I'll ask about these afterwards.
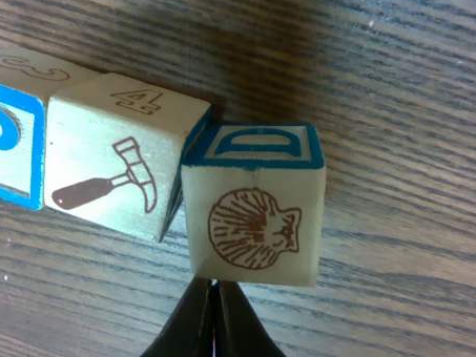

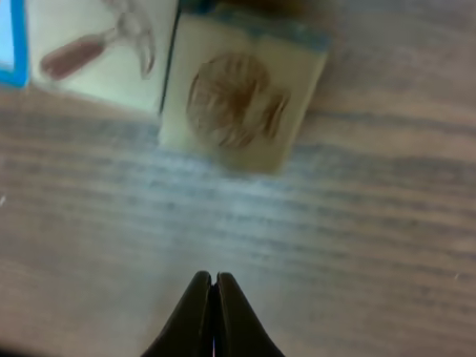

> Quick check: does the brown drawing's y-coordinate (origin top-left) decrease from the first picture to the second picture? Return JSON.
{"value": "yes"}
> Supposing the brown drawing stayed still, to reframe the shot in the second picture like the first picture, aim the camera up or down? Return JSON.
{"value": "up"}
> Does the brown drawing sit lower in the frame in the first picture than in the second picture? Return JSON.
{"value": "yes"}
